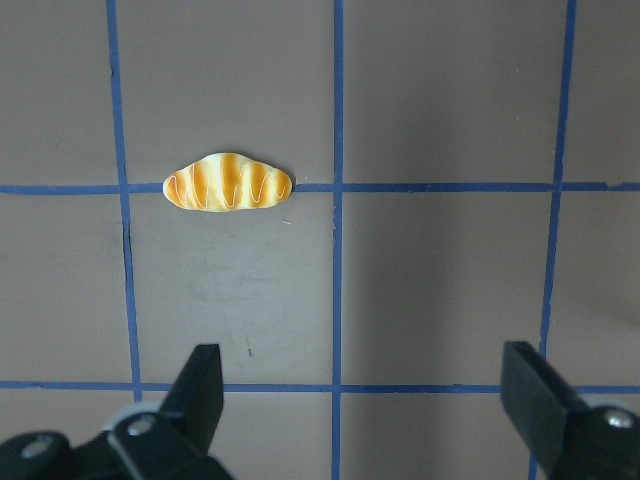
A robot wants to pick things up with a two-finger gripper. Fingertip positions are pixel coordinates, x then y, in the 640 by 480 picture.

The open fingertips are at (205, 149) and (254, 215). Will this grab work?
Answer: Yes

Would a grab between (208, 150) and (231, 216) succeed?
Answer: Yes

